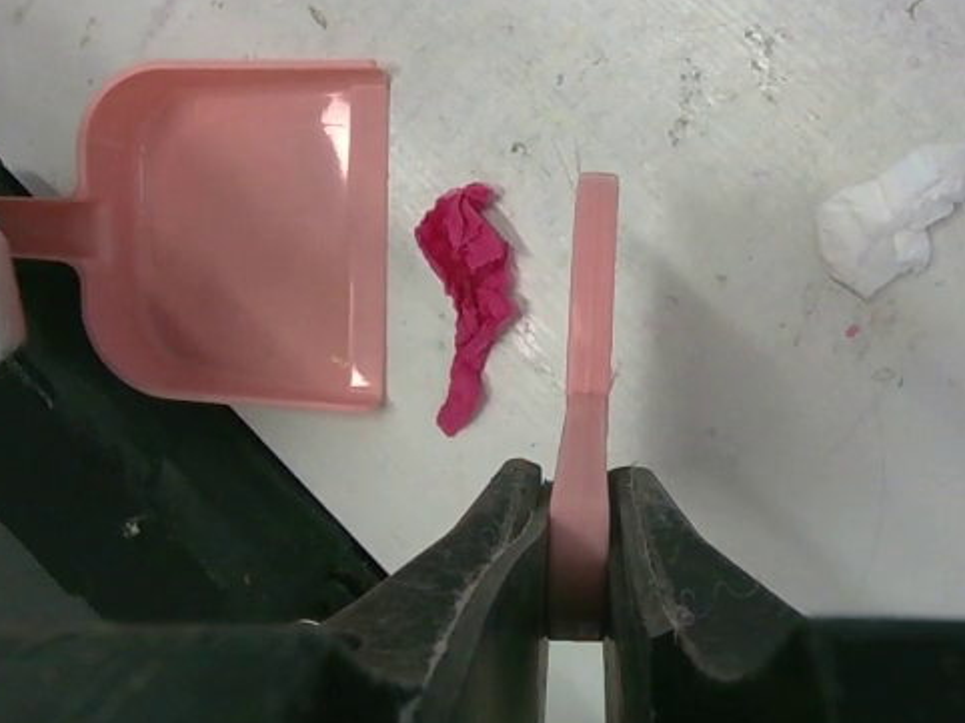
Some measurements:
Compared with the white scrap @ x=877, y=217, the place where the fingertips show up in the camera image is lower.
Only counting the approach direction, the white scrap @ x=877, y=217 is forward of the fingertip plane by 0.159 m.
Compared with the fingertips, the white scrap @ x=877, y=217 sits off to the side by 0.105 m to the right.
